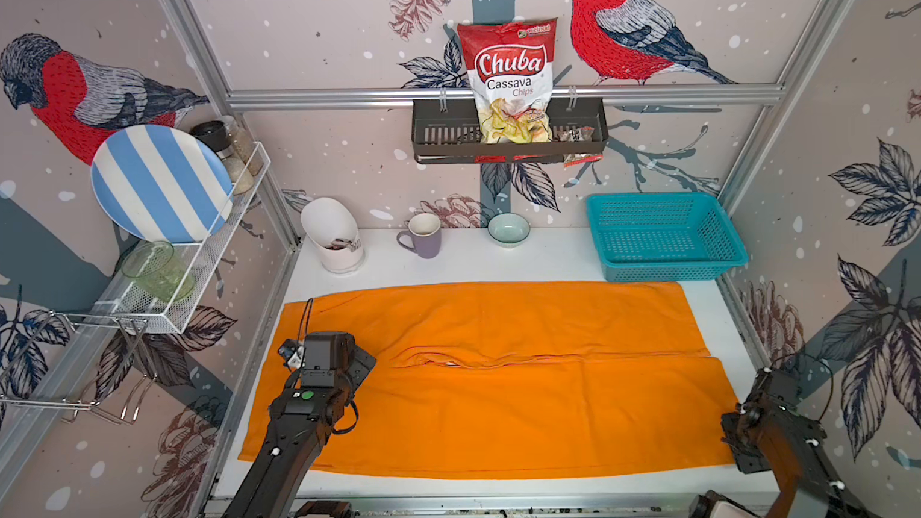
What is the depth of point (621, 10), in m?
0.853
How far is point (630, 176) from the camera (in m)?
1.169
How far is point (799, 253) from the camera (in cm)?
93.2
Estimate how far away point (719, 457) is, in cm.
84.4
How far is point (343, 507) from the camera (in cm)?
66.6
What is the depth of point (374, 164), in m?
1.120
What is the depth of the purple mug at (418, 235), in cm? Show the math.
Real span ≈ 11.9 cm
Opposite edges: (396, 235), (441, 235)
Span in the image = 441 - 396 = 45 px
Focal length ≈ 440 px
Distance = focal length · real span / span in the image = 440 · 11.9 / 45 = 116.4 cm
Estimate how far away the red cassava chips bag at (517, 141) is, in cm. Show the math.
Real span ≈ 14.4 cm
Opposite edges: (482, 141), (552, 141)
Span in the image = 552 - 482 = 70 px
Distance = focal length · real span / span in the image = 440 · 14.4 / 70 = 90.5 cm
